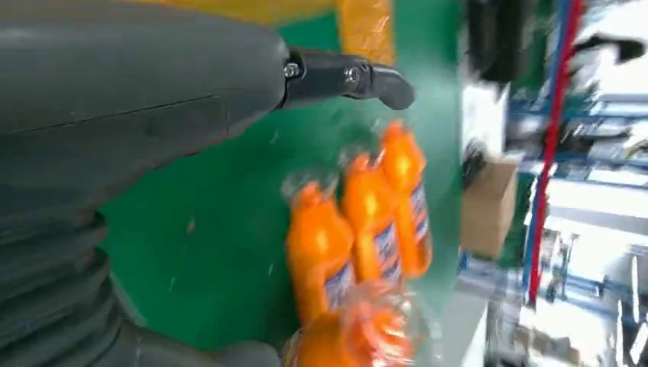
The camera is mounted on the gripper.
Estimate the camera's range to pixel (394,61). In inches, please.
Around 20.5 inches
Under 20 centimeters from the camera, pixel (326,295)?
No
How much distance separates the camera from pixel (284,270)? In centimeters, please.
Around 37.9 centimeters
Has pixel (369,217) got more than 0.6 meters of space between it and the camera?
No
